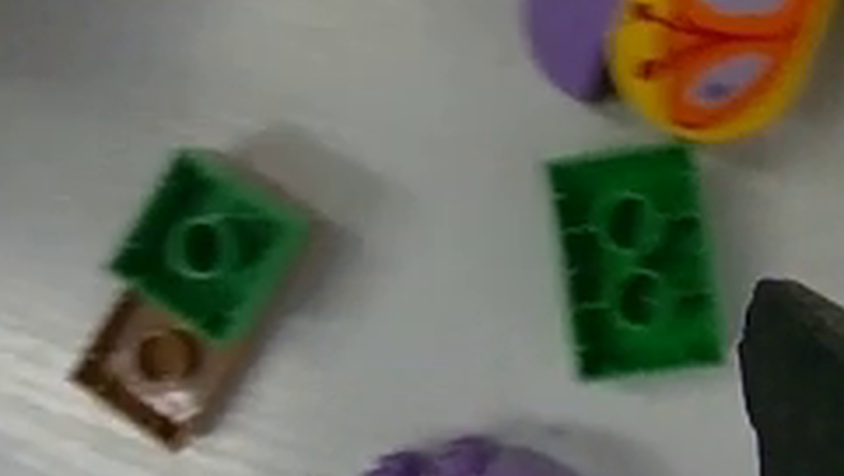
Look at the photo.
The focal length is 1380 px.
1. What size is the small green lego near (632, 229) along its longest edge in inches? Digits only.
2
